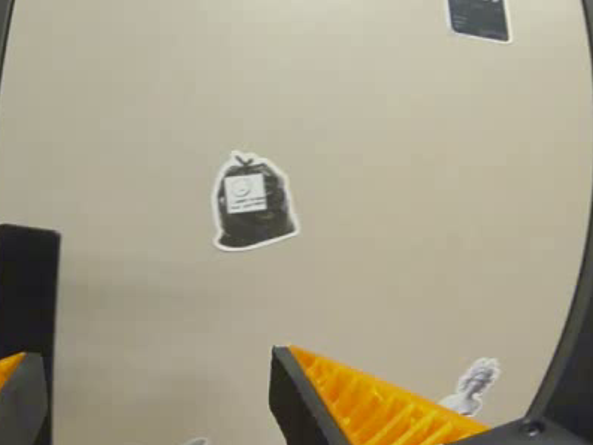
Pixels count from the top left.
Q: Quick one: depth of the tall beige cabinet door located at column 297, row 85? [centimetres] Leave out the unit.
A: 23.0
Q: Looking at this photo, is the spot at pixel column 580, row 120 or the spot at pixel column 175, row 87 farther from where the picture was taken?
A: spot at pixel column 580, row 120
Q: Checking: how far is the spot at pixel column 583, row 157 from my camera right now? [centimetres] Leave out the unit.
A: 26.4
Q: Estimate depth: the spot at pixel column 456, row 172. [centimetres] Leave out the unit.
A: 25.1
Q: Find the depth of the spot at pixel column 432, row 173. [centimetres] Leave out the unit.
A: 24.9
Q: What is the depth value of the spot at pixel column 172, row 36? [centimetres] Leave out the unit.
A: 21.5
